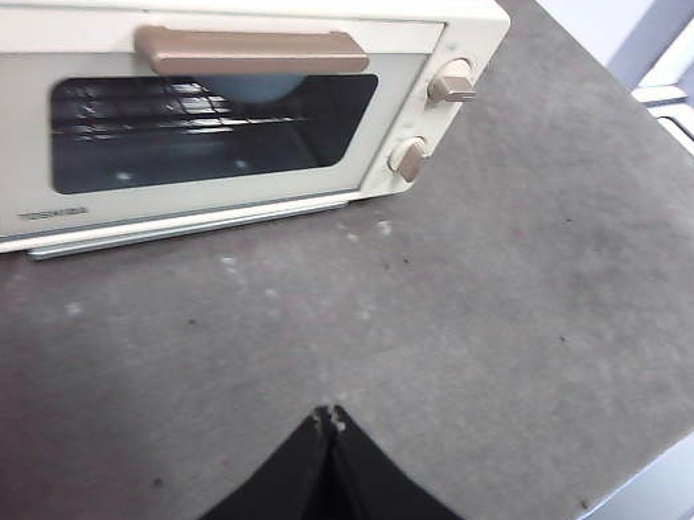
required end effector move to reach the cream Toshiba oven seen at (231, 138) (centimetres; positive means right and down and forward) = -6.7, -3.4, +32.0
